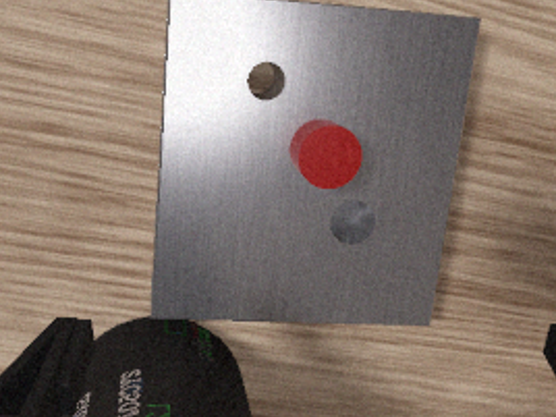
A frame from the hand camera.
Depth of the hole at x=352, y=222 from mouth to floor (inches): 0.6
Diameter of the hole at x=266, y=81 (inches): 0.4
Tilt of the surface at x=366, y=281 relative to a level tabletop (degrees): 0
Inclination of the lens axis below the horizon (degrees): 71
